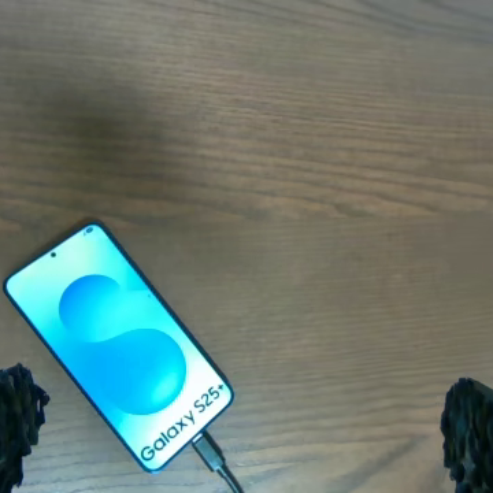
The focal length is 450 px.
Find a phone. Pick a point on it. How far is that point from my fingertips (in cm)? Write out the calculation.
Where the fingertips would meet: pixel (237, 404), depth ≈ 9.5 cm
Phone: pixel (121, 343), depth ≈ 29.0 cm
Forward = object depth - fingertip depth = 29.0 - 9.5 = 19.5 cm
Right of the fingertips ≈ -7.8 cm
Down from the fingertips ≈ 2.9 cm
Distance = sqrt(forward^2 + right^2 + down^2) = sqrt(19.5^2 + (-7.8)^2 + 2.9^2) = 21.2 cm
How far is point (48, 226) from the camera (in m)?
0.305
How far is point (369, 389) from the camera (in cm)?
34.1
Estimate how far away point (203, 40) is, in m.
0.380
